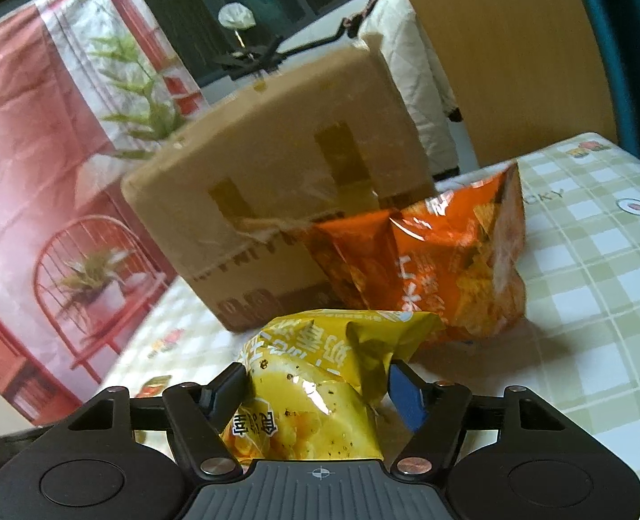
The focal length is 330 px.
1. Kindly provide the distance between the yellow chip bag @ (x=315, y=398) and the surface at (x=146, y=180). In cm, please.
28.9 centimeters.
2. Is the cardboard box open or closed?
The cardboard box looks closed.
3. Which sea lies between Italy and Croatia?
The Adriatic Sea lies between Italy and Croatia.
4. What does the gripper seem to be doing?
It seems to be reaching for or picking up a yellow snack bag from the table.
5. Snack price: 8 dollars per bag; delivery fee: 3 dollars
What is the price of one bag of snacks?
One bag of snacks costs 8 dollars.
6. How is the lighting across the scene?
Dim and uneven indoor light
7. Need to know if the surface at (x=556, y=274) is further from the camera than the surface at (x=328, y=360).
Yep.
